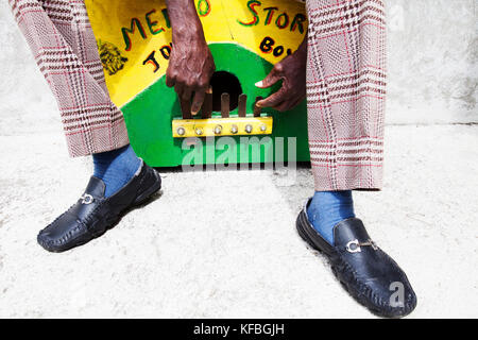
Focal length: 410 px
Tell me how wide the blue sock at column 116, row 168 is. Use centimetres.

9.5 cm, roughly.

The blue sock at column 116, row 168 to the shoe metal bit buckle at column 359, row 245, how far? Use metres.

Somewhere around 0.545 m.

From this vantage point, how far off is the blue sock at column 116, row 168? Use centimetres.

Around 91.9 cm.

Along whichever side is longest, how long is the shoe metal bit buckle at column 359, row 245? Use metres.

0.055 m end to end.

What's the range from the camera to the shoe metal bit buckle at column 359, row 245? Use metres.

Maybe 0.749 m.

